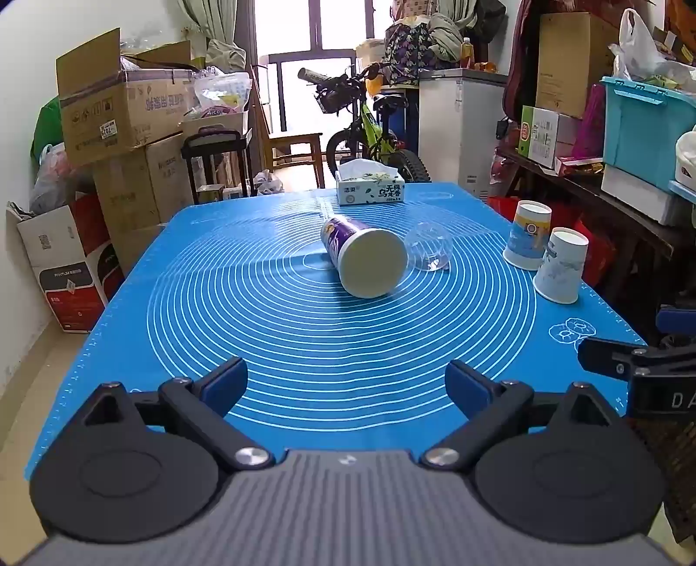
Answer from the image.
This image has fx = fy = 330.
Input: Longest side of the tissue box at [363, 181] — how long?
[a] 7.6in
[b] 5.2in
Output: b
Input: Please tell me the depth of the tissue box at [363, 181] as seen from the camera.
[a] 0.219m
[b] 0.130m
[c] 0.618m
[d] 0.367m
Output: c
